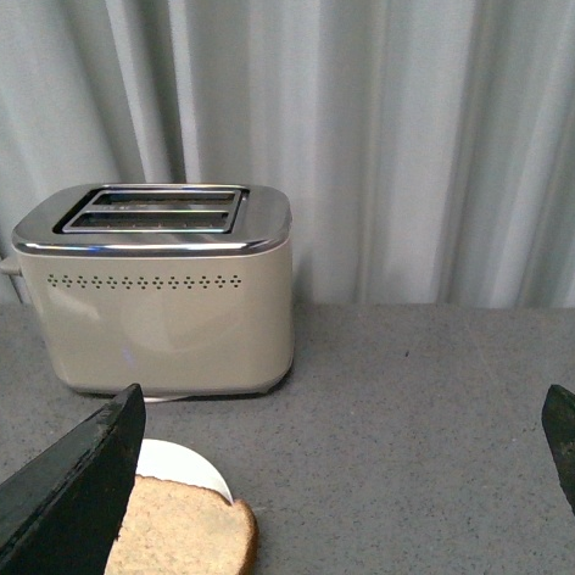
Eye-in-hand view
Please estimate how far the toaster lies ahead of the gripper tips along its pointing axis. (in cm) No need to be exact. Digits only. 29
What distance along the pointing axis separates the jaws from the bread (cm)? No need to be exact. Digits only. 13
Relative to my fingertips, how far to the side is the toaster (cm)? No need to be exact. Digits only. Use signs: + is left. 12
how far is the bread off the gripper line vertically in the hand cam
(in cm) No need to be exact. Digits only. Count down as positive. 26
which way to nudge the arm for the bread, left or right left
